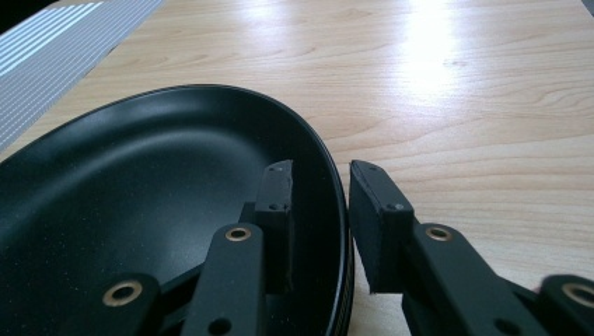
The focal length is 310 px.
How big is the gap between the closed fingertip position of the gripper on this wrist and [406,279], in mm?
48

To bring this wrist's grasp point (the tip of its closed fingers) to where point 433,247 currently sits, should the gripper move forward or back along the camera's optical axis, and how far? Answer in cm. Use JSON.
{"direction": "back", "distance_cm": 4.6}

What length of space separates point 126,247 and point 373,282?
0.15 m

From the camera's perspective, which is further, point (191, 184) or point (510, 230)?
point (191, 184)

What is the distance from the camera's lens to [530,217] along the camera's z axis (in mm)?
146

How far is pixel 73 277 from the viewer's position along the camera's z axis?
167 millimetres

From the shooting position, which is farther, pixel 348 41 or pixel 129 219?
pixel 348 41

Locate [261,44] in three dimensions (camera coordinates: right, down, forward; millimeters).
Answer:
(-36, -128, 313)

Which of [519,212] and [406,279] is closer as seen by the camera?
[406,279]

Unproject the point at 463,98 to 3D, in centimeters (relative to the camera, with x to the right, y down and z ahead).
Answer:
(11.3, -4.7, 20.5)

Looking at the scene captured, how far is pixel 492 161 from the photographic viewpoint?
169 mm

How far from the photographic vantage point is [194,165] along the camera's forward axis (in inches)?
7.60

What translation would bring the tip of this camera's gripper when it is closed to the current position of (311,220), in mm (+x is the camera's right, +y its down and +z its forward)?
(-2, 16, 15)

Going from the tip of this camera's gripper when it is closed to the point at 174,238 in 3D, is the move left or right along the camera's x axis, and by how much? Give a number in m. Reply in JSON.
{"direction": "left", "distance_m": 0.077}

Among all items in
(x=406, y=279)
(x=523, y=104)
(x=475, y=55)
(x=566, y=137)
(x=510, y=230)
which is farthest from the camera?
(x=475, y=55)

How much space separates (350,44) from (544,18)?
0.505 feet

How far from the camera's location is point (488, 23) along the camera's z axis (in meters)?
0.26

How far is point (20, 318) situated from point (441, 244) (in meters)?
0.20

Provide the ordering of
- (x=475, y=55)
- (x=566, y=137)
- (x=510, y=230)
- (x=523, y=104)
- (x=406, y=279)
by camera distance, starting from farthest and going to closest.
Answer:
(x=475, y=55) → (x=523, y=104) → (x=566, y=137) → (x=510, y=230) → (x=406, y=279)

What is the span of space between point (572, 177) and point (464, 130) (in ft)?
0.19

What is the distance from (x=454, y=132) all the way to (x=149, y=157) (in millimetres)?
196

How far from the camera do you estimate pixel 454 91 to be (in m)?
0.21

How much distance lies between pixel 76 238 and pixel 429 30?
12.24 inches

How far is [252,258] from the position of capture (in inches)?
2.44

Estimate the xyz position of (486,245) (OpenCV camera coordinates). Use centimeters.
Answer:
(8.9, 3.7, 14.2)

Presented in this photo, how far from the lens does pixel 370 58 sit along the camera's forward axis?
25.8cm

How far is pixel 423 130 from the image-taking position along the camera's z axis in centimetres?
19.4
